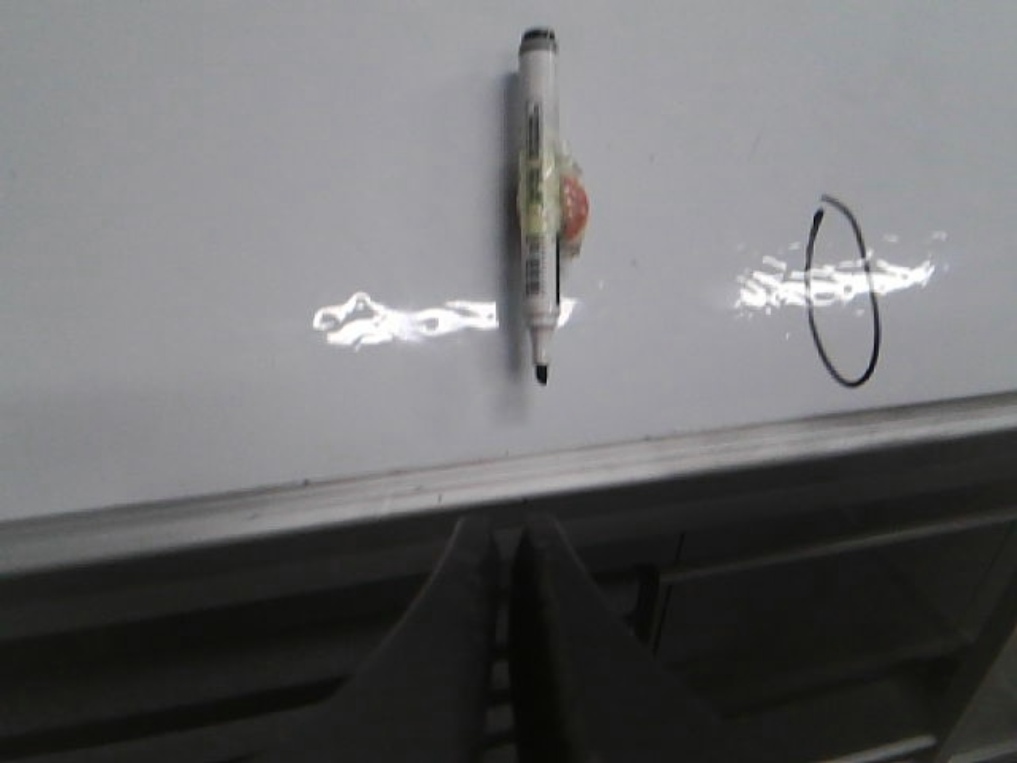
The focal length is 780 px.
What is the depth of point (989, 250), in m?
0.374
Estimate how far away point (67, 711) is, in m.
0.322
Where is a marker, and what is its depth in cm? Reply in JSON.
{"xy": [537, 48], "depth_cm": 29.5}
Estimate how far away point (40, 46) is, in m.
0.271
